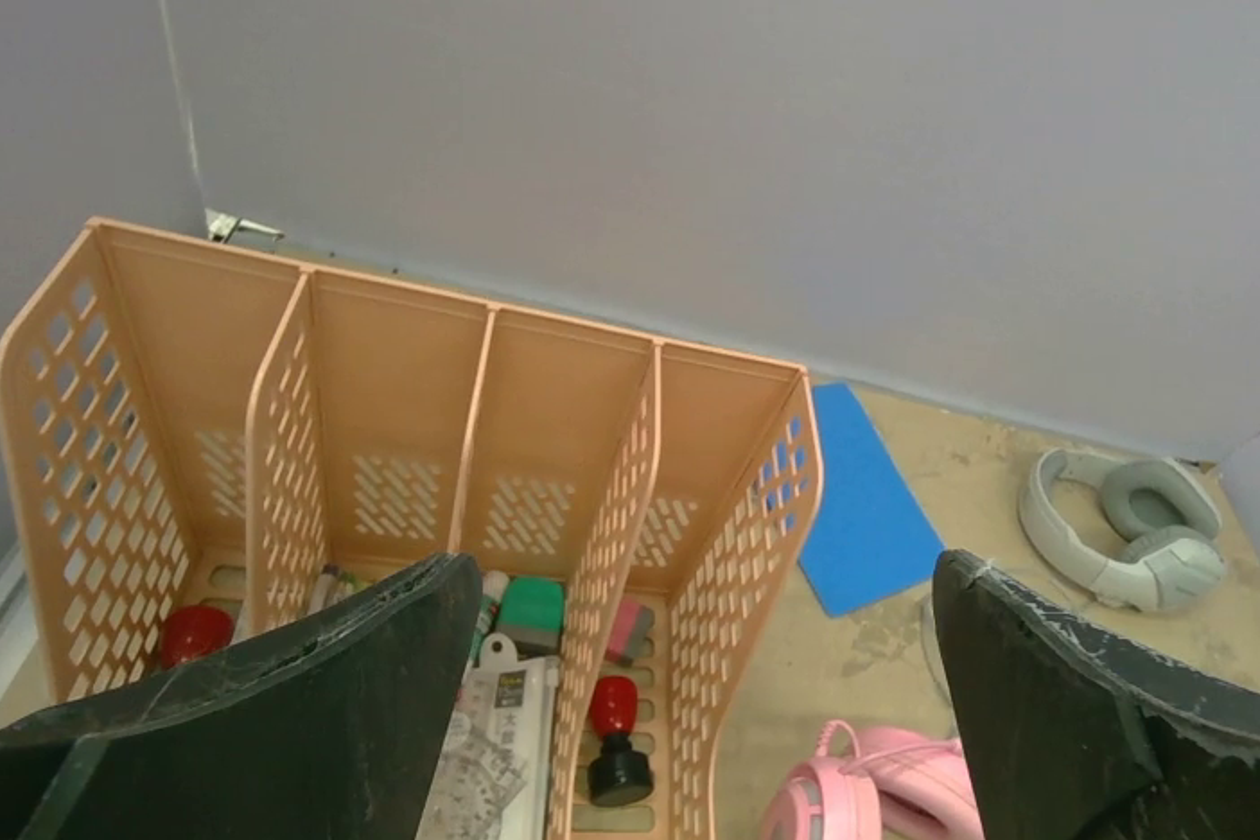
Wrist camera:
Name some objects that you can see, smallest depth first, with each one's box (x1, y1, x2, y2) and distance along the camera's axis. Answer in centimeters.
1. red round object: [589, 677, 639, 739], 50.6 cm
2. green eraser: [497, 578, 564, 632], 53.8 cm
3. pink eraser: [607, 596, 646, 664], 54.2 cm
4. white headphones: [1019, 449, 1226, 610], 80.5 cm

